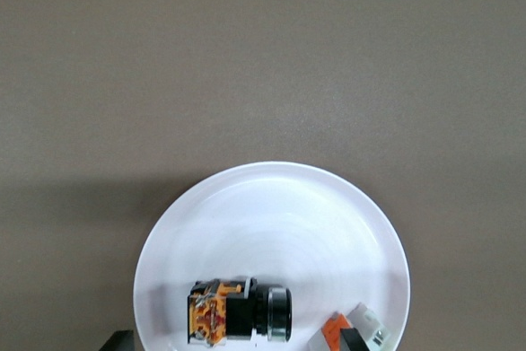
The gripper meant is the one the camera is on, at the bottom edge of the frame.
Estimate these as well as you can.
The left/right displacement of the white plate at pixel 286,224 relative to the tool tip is 3cm to the right.
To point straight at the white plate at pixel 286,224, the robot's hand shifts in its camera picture up.
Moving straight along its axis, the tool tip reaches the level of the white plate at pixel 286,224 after 8cm.
